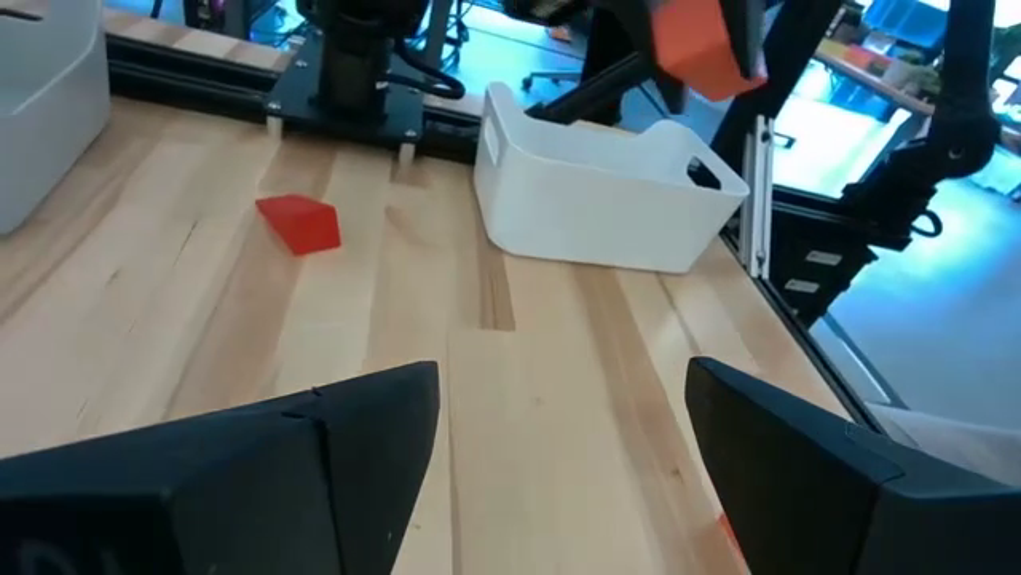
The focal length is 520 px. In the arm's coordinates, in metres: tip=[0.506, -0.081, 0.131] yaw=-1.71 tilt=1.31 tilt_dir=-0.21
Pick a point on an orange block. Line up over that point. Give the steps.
Orange block: pixel (299, 216)
Where the gripper would land: below the picture
Gap right in the picture ~ -0.124 m
Gap up in the picture ~ 0.215 m
Picture right, in the arm's axes = (cos(yaw), sin(yaw)) = (cos(-1.71), sin(-1.71)) = (-0.139, -0.990)
Picture up, in the arm's axes = (-sin(yaw), cos(yaw)) = (0.990, -0.139)
Move = gap right * picture right + gap up * picture up = -0.124 * (-0.139, -0.990) + 0.215 * (0.990, -0.139) = (0.230, 0.093) m
Target = tip + move = (0.506, -0.081) + (0.230, 0.093) = (0.736, 0.012) m
Length of the move = sqrt(0.230**2 + 0.093**2) = 0.248 m
Lined up before moving (within 0.02 m)? 0.248 >= 0.02, so no
